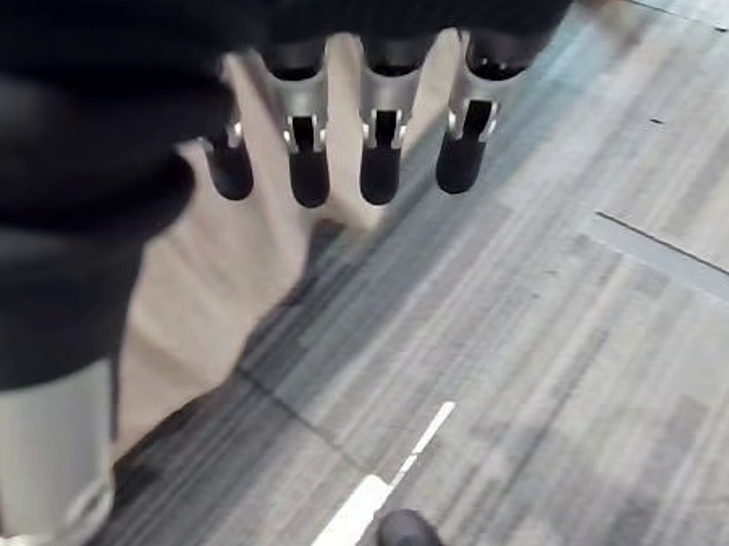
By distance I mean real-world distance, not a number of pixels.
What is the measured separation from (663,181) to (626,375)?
0.306 meters

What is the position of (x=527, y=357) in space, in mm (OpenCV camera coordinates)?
(202, 105, 614)

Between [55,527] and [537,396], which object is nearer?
[55,527]

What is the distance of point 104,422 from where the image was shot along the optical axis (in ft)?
0.268

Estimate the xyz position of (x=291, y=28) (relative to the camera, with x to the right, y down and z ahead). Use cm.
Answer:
(-1.0, -3.4, 7.4)

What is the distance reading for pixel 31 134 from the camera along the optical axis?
51 millimetres

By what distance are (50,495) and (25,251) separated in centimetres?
4.4

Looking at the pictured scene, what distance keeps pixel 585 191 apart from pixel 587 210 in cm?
3.6

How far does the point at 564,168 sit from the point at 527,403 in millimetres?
369

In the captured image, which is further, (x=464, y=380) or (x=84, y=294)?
(x=464, y=380)

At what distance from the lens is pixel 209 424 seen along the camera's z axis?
0.631m

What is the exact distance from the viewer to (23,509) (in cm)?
7.8

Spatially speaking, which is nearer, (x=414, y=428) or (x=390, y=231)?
(x=414, y=428)

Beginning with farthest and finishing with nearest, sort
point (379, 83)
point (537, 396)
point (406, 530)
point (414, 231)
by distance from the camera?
point (414, 231), point (537, 396), point (406, 530), point (379, 83)

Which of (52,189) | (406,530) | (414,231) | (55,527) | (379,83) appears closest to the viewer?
(52,189)

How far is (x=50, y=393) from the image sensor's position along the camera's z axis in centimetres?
7.1

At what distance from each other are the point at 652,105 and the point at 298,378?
2.236 feet

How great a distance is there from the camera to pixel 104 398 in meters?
0.079

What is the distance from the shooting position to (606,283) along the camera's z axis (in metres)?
0.650

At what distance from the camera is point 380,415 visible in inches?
23.81

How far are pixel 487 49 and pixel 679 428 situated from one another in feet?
1.908

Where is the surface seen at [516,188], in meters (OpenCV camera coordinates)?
(0.225, -0.125, 0.754)

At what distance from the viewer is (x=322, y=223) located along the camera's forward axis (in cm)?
77.2
